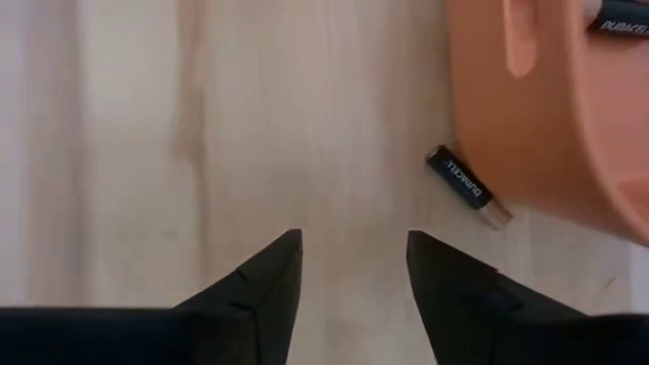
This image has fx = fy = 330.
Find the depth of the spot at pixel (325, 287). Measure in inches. It's about 5.5 inches away.
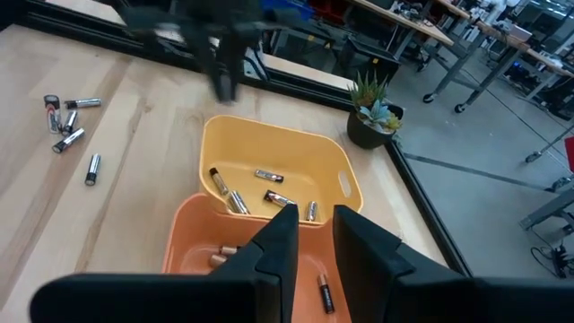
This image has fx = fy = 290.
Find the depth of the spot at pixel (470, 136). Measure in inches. It's about 123.9 inches away.
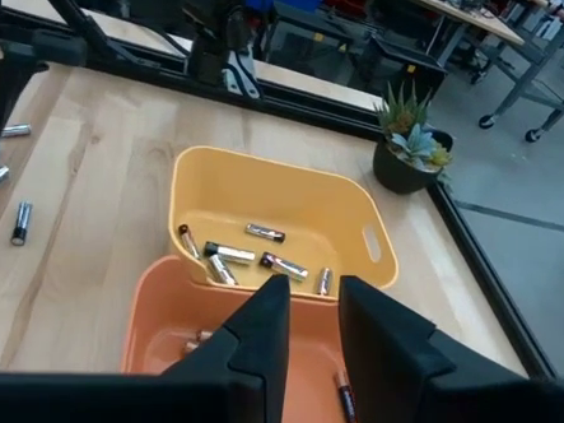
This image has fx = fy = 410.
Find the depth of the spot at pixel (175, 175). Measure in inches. It's about 13.6 inches away.
